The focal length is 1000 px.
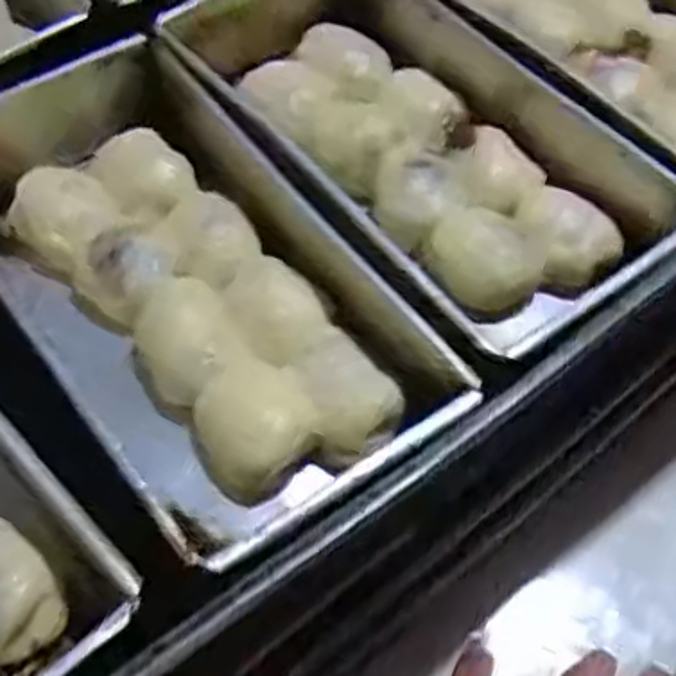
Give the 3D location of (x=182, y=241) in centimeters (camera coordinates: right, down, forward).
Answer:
(-5.7, -3.6, 36.2)

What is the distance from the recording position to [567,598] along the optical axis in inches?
16.86

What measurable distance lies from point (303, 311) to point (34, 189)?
0.116 metres

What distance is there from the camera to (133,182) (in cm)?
37.7

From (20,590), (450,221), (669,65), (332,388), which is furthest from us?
(669,65)

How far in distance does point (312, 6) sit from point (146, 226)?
143 millimetres

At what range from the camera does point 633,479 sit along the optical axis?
46.1 cm

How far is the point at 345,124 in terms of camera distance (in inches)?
15.57

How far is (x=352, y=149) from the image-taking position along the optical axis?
15.46 inches

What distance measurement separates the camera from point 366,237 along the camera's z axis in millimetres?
332

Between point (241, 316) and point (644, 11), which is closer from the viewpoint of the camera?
point (241, 316)

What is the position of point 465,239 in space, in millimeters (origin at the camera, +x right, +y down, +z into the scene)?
(47, -36, 369)

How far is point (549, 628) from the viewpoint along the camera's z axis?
0.419m

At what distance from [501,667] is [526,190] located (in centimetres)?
18.6

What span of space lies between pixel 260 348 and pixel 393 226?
2.94 inches

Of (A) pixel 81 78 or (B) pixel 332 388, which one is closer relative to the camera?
(B) pixel 332 388

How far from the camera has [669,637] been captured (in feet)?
1.367

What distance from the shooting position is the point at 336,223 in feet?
1.107

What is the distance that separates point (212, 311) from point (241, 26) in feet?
0.490

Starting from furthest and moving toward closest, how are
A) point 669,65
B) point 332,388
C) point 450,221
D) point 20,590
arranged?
point 669,65
point 450,221
point 332,388
point 20,590

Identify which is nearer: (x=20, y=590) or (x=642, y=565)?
(x=20, y=590)

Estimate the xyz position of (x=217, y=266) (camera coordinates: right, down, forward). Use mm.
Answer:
(-44, -26, 359)
